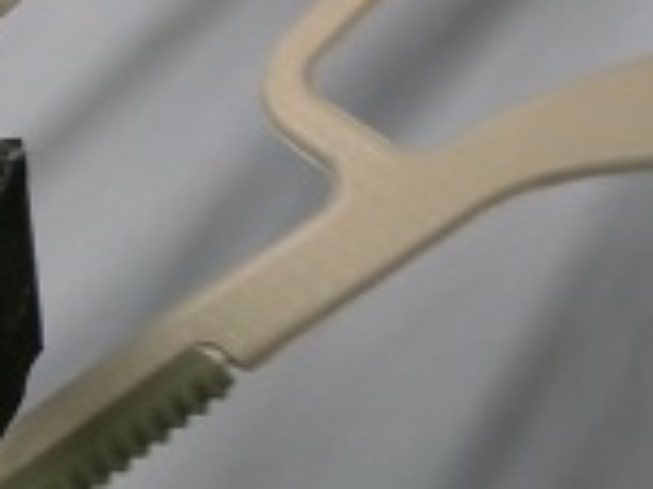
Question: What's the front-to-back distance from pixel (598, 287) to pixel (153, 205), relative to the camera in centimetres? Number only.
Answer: 3.0

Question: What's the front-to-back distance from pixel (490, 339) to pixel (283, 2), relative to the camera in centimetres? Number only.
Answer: 4.8

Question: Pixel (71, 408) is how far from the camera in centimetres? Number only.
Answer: 9.0

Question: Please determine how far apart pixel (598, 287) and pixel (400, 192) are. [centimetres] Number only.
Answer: 6.0

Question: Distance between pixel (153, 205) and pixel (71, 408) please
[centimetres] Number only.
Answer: 9.5

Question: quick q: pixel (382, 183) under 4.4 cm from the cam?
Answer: No

